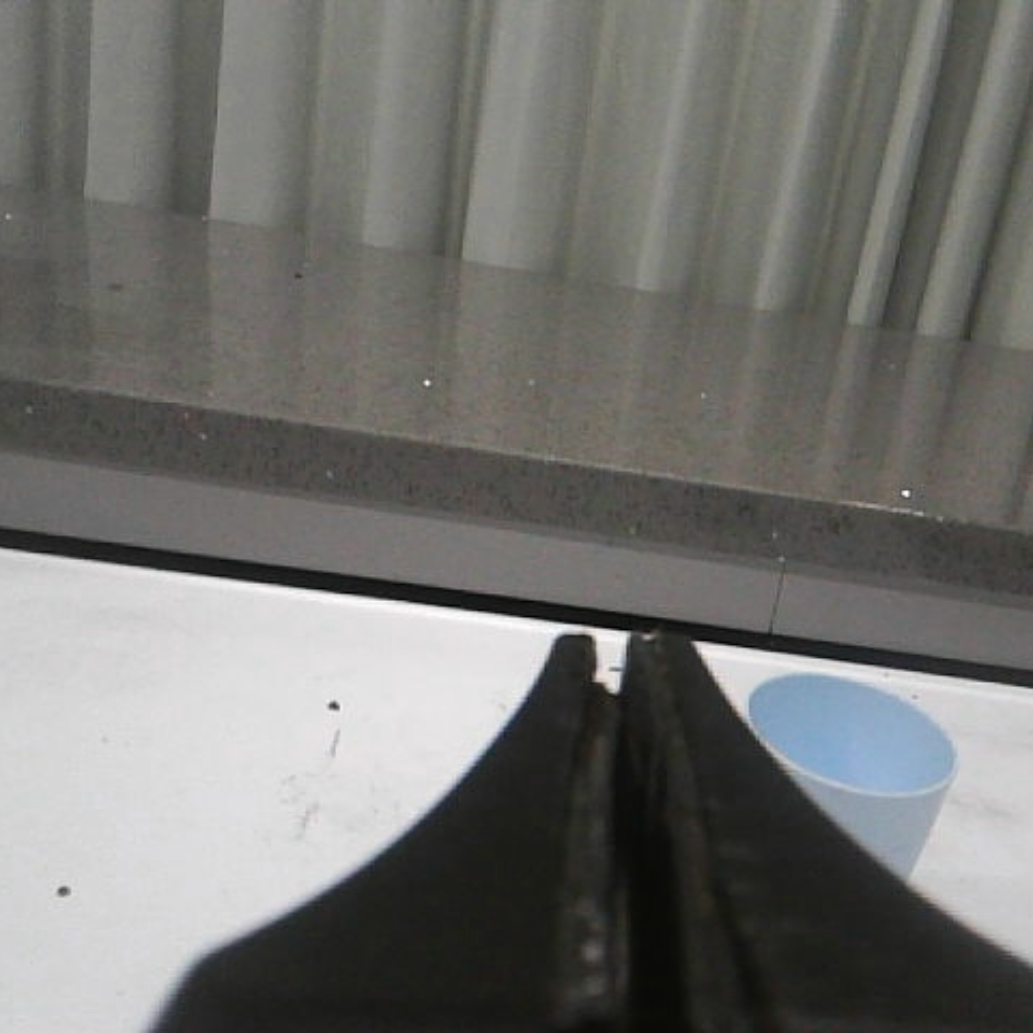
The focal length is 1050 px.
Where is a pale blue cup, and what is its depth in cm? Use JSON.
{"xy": [864, 752], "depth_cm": 41.5}
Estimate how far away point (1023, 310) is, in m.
1.20
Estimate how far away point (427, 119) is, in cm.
113.8
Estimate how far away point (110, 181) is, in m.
1.14
